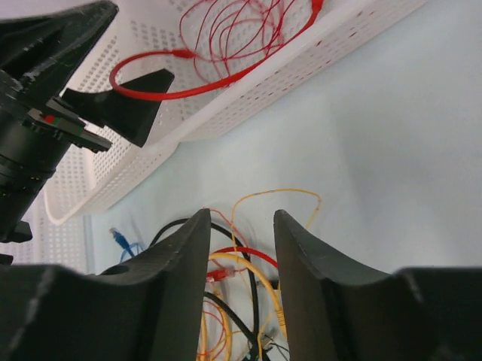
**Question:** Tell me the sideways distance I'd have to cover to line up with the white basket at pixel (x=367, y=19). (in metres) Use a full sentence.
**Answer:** I need to move sideways to line up with the white basket at pixel (x=367, y=19), and the move is 0.097 metres right.

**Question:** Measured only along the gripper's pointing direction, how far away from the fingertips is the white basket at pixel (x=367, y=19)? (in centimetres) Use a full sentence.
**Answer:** The remaining forward travel before the fingers are even with the white basket at pixel (x=367, y=19) is 16.0 centimetres.

